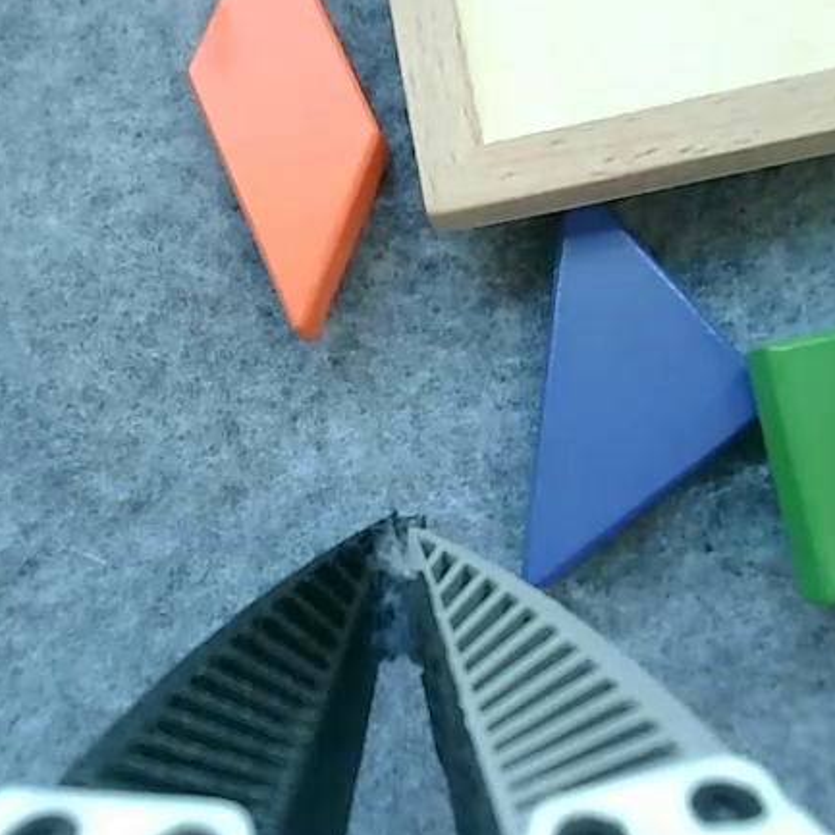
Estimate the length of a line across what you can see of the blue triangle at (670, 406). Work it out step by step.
Physical size ≈ 2.9 cm
Edge pixels: (545, 392), (752, 416)
Size in pixels = √((752 - 545)² + (416 - 392)²) = 208 px
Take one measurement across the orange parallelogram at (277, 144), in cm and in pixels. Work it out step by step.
Physical size ≈ 2.6 cm
Edge pixels: (224, 167), (368, 107)
Size in pixels = √((368 - 224)² + (167 - 107)²) = 156 px
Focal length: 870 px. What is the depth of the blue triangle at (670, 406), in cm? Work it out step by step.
Distance from the camera = focal length · physical size / size in pixels = 870 · 2.9 / 208 = 12.1 cm
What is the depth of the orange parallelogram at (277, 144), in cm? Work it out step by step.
Distance from the camera = focal length · physical size / size in pixels = 870 · 2.6 / 156 = 14.5 cm
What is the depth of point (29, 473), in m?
0.153
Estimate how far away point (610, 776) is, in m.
0.080
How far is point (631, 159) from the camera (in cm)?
12.7
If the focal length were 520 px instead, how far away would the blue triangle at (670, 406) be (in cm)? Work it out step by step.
Distance from the camera = focal length · physical size / size in pixels = 520 · 2.9 / 208 = 7.2 cm
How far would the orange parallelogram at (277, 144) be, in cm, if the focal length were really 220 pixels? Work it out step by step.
Distance from the camera = focal length · physical size / size in pixels = 220 · 2.6 / 156 = 3.7 cm
